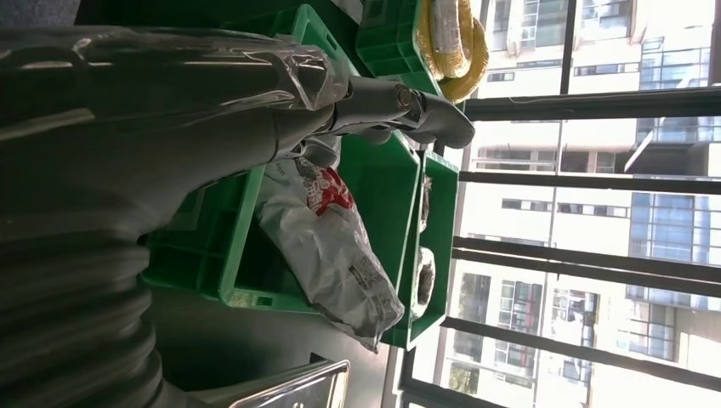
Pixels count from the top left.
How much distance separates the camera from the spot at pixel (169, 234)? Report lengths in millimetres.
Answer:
Roughly 322mm.
